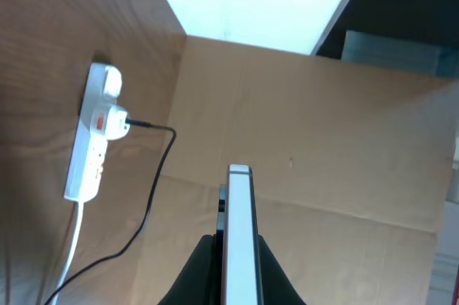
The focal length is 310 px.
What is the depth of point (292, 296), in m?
0.059
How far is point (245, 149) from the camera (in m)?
0.844
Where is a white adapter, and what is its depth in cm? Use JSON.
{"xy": [103, 126], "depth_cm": 42.3}
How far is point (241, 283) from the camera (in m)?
0.065
